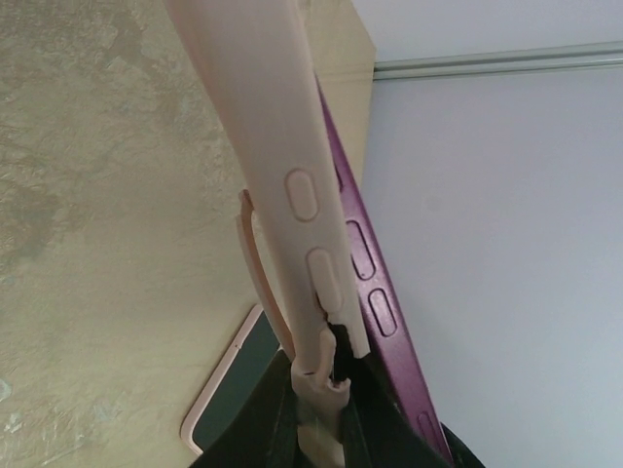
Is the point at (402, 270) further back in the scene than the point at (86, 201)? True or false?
True.
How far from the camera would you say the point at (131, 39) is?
About 24.6 cm.
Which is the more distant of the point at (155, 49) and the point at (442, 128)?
The point at (442, 128).
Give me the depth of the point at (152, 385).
About 29.2 cm.
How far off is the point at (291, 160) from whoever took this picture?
About 5.7 cm.
